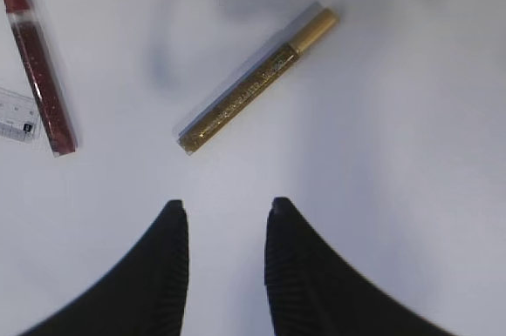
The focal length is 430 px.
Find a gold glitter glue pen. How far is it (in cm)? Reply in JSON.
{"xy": [257, 80], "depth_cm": 27.6}
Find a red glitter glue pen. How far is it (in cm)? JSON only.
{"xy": [34, 54], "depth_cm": 28.3}
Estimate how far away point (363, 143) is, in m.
0.291
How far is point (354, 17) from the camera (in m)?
0.274
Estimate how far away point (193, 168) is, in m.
0.301
